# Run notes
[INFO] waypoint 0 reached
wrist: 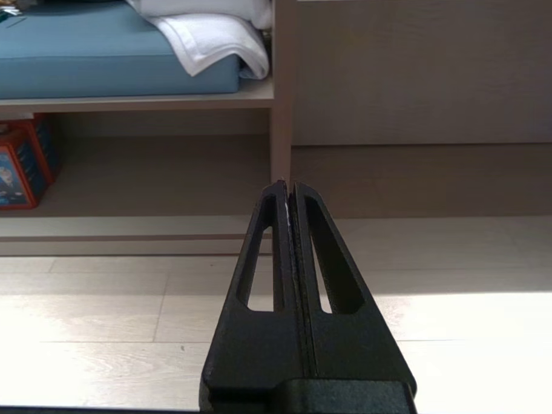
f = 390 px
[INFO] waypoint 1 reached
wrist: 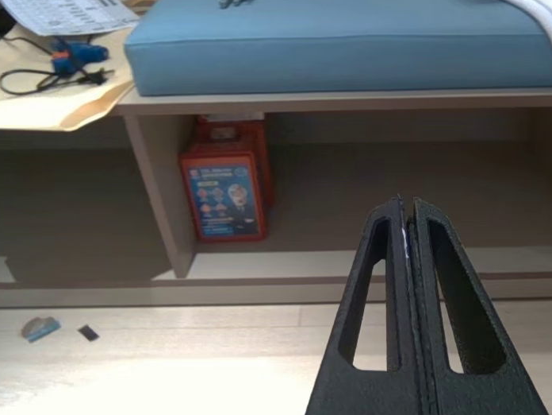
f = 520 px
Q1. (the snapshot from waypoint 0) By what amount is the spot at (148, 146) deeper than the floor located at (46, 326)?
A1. 436 mm

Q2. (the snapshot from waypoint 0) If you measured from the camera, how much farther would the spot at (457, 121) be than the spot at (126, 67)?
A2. 636 mm

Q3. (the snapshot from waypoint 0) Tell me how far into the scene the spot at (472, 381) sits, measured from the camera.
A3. 774 mm

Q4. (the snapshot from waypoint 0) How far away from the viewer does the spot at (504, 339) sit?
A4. 847 mm

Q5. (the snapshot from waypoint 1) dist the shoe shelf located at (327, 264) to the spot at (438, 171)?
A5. 396 mm

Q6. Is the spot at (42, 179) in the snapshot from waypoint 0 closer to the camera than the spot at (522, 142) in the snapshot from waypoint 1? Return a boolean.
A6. true

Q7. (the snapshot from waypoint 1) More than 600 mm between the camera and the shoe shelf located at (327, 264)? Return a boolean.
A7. true

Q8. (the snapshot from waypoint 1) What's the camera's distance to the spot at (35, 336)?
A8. 1032 mm

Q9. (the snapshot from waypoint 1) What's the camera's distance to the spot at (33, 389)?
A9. 931 mm

